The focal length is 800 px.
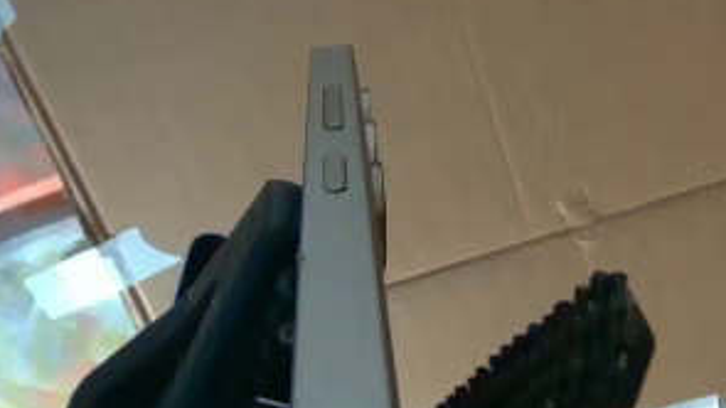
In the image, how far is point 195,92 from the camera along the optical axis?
69.1 cm

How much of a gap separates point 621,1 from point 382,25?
0.617 ft

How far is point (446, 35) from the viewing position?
0.671 meters

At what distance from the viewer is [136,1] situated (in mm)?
672

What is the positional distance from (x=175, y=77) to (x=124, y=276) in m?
0.193

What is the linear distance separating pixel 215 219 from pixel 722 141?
437 millimetres

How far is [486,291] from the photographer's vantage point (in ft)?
2.406

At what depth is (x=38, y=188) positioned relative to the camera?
28.46 inches

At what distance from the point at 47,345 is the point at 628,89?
0.583m

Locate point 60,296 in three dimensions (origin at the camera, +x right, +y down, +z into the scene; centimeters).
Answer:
(-29.1, 8.9, 74.8)

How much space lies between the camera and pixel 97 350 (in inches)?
29.95

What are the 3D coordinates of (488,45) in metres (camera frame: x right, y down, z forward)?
(0.100, -0.127, 0.671)

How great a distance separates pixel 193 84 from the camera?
689 mm

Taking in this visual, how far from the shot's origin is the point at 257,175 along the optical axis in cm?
70.9

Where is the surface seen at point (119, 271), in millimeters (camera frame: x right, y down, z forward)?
(-230, 64, 737)

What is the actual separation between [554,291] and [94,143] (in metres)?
0.434

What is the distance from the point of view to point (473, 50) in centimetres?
67.3

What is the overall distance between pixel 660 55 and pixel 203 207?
0.405 m
